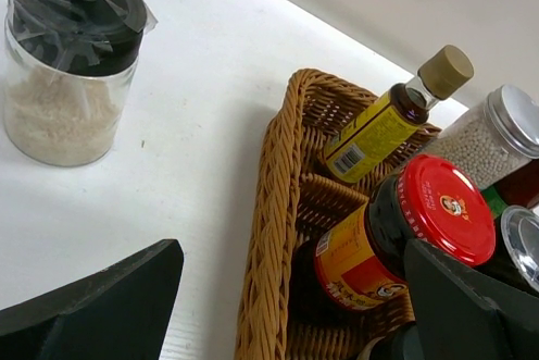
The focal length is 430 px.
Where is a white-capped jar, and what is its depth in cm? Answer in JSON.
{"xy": [504, 133], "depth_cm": 29.4}
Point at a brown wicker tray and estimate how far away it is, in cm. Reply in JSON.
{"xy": [314, 98], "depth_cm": 38.0}
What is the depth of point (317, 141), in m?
0.402
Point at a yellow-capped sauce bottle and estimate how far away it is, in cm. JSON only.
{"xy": [370, 138], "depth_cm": 33.1}
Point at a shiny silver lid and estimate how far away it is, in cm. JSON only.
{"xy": [536, 250], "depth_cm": 25.2}
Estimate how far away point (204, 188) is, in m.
0.322
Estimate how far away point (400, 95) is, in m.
0.307
